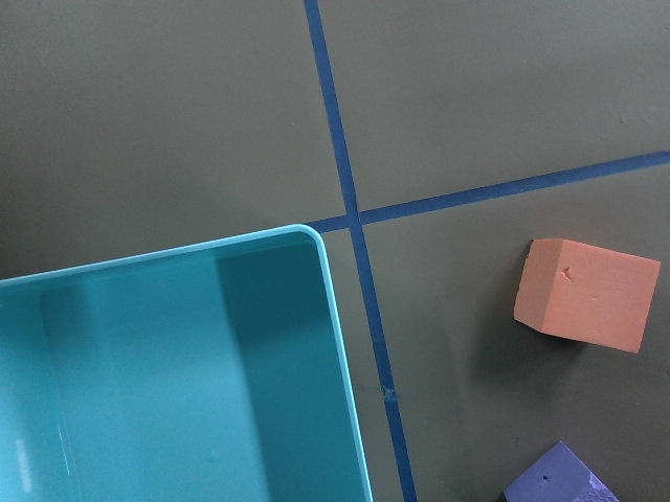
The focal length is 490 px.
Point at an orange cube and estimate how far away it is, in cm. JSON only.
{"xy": [582, 292], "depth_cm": 30.4}
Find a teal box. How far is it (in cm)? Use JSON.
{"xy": [171, 375], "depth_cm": 37.2}
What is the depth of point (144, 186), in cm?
36.7
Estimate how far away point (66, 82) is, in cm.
36.5
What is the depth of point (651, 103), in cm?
35.4
